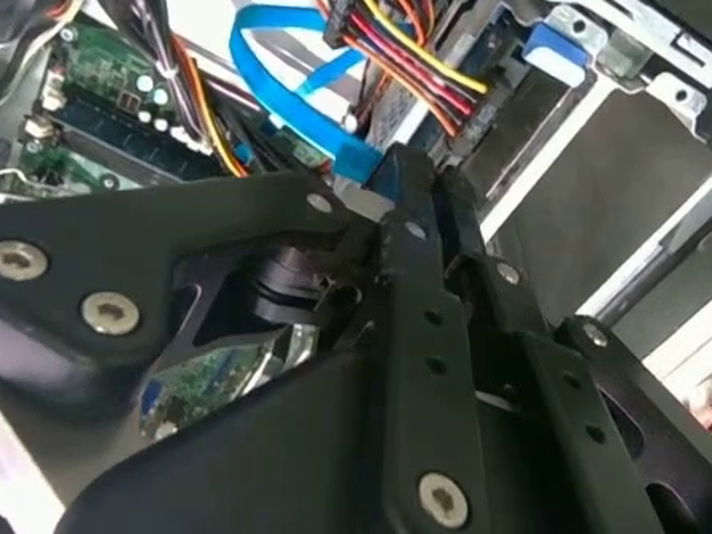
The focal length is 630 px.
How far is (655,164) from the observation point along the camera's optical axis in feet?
0.715

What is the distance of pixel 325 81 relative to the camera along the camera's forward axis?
26.3cm

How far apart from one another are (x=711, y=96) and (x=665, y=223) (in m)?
0.038

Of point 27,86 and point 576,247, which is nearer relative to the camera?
point 576,247

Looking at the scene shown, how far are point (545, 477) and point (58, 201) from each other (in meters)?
0.075

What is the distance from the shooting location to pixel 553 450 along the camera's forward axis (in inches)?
3.35

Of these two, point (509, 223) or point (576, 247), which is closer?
point (576, 247)

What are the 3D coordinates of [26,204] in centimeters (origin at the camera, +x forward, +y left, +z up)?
(8.2, 4.3, 0.8)

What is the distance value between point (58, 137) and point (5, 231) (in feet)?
0.934

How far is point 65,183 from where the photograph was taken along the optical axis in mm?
362

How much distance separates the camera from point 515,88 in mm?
174

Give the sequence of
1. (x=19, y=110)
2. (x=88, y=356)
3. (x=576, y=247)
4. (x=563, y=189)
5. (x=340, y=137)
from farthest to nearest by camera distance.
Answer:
(x=19, y=110), (x=563, y=189), (x=576, y=247), (x=340, y=137), (x=88, y=356)

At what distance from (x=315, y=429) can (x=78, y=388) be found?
2.7 centimetres

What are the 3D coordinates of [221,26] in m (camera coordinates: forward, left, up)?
(0.320, 0.069, 0.125)

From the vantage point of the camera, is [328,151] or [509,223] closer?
[328,151]

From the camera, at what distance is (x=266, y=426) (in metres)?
0.075

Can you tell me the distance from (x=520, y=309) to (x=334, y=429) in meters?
0.055

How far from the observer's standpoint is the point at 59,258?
3.05 inches

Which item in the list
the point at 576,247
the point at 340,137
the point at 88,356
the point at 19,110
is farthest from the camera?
the point at 19,110

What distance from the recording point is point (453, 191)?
15.1 centimetres

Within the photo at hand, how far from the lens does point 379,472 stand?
68mm

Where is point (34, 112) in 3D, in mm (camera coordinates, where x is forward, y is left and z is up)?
(317, 162, 78)
